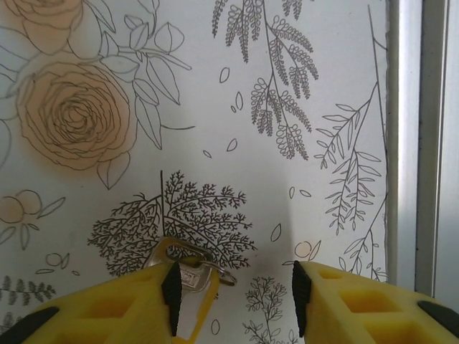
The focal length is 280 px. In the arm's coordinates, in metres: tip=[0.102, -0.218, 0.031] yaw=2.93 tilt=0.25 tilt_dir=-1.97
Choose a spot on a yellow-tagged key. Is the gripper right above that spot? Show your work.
Yellow-tagged key: pixel (191, 274)
Spot straight below the gripper: (234, 246)
Error right in the picture ≈ -0.017 m
Error up in the picture ≈ -0.010 m
Picture right, in the arm's axes = (cos(yaw), sin(yaw)) = (cos(2.93), sin(2.93)) = (-0.978, 0.210)
Picture up, in the arm's axes = (-sin(yaw), cos(yaw)) = (-0.210, -0.978)
Move = error right × picture right + error up × picture up = -0.017 × (-0.978, 0.210) + (-0.010) × (-0.210, -0.978) = (0.019, 0.006) m
Target = tip + move = (0.102, -0.218) + (0.019, 0.006) = (0.121, -0.212) m
Length of the move = √(0.019² + 0.006²) = 0.01992 m
Lined up (within 0.02 m)? 0.01992 < 0.02, so yes
